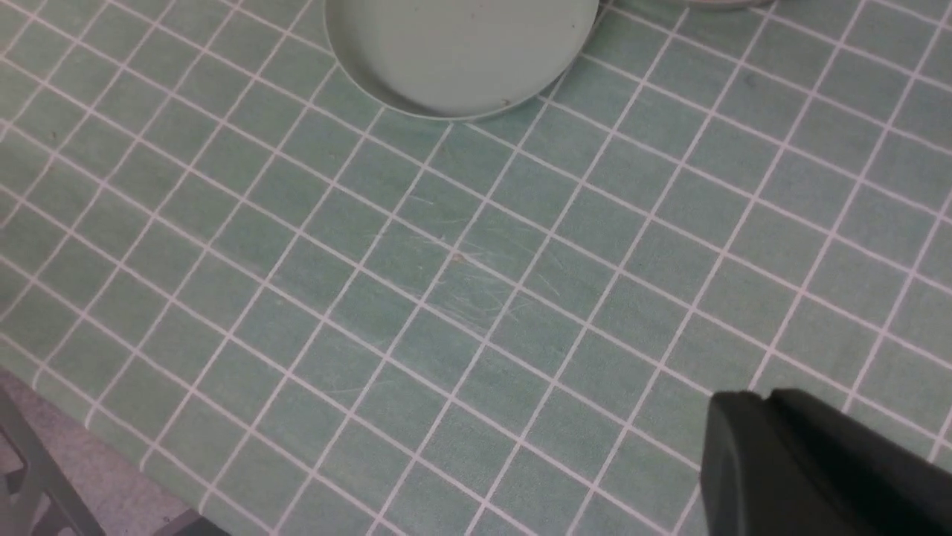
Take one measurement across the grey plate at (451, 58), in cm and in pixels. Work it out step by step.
Real size ≈ 16.0 cm
Opposite edges: (338, 59), (572, 59)
Apparent size = 572 - 338 = 234 px
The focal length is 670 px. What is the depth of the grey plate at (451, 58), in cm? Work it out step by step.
Depth = focal length × real size / apparent size = 670 × 16.0 / 234 = 45.8 cm
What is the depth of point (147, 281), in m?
0.46
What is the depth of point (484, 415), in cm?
40.5
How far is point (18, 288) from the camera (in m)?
0.47
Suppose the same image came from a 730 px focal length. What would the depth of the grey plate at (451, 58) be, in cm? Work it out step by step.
Depth = focal length × real size / apparent size = 730 × 16.0 / 234 = 49.9 cm
